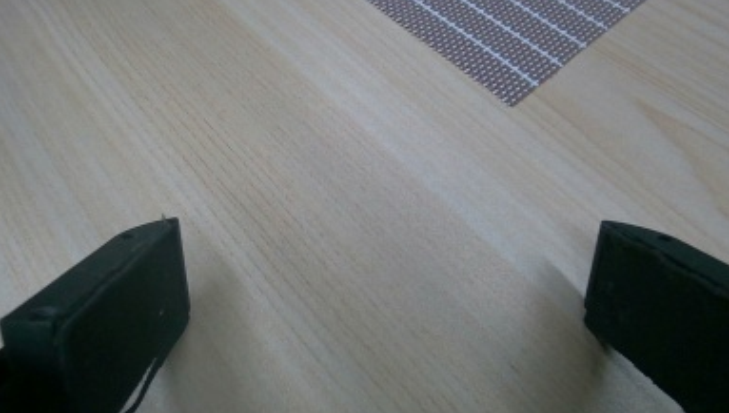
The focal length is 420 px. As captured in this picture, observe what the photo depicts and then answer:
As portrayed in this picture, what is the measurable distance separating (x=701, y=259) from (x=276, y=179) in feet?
0.29

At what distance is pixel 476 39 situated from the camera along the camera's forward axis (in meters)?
0.14

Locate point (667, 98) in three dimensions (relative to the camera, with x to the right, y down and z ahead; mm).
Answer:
(91, -33, 127)

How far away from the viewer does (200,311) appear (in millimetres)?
95

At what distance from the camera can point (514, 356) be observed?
92 mm

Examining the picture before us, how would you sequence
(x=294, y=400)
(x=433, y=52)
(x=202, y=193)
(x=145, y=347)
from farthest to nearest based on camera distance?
(x=433, y=52) > (x=202, y=193) > (x=294, y=400) > (x=145, y=347)

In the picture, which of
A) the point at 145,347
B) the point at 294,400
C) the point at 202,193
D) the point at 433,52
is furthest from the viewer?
the point at 433,52

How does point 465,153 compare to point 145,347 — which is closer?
point 145,347

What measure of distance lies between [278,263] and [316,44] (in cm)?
7.5

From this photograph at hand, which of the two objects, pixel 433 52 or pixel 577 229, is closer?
pixel 577 229

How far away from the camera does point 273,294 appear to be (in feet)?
0.32

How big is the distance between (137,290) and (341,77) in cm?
8.8

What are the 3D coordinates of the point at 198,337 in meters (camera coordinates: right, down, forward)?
(-0.037, 0.030, 0.092)

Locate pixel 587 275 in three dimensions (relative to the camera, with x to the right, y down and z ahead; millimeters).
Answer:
(54, 17, 102)

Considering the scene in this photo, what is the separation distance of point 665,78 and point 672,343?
99 millimetres

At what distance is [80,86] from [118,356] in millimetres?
101

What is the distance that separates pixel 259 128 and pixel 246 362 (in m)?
0.06

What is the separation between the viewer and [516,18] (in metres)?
0.14

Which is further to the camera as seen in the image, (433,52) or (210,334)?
(433,52)

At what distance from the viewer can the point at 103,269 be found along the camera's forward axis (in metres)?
0.06

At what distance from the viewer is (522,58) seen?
133 mm

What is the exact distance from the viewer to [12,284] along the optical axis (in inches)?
3.77

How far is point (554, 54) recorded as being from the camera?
5.29 inches
